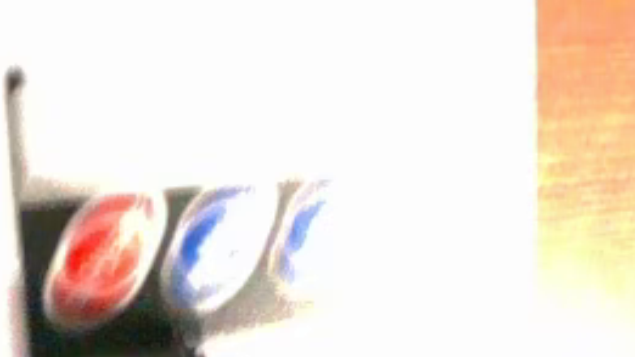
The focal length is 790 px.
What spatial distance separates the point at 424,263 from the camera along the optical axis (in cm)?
12.3

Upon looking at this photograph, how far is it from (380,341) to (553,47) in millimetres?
64

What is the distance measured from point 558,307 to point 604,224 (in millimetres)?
18

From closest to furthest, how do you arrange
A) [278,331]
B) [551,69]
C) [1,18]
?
1. [1,18]
2. [278,331]
3. [551,69]

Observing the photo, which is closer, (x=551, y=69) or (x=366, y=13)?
(x=366, y=13)

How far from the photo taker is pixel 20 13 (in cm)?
9.3

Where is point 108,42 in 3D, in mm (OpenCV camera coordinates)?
(-27, -17, 97)

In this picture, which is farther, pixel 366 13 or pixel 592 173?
pixel 592 173

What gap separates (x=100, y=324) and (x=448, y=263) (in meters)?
0.054

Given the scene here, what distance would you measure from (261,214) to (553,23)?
0.072 meters

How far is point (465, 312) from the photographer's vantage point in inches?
5.04

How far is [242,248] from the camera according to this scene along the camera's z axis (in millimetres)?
107

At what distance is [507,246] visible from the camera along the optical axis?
13.1cm

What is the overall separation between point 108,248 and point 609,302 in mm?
98

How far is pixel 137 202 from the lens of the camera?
0.098 m

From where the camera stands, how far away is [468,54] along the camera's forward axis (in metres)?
0.126

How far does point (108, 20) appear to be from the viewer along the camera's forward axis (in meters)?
0.097

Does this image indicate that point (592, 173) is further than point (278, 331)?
Yes

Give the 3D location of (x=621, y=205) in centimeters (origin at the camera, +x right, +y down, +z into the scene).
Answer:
(5.6, 0.5, 15.5)

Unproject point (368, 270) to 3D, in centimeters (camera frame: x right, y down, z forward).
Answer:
(0.7, 1.3, 11.8)

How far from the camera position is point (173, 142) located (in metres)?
0.101

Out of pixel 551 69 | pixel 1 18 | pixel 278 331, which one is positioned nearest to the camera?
pixel 1 18

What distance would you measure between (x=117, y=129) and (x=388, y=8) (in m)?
0.045
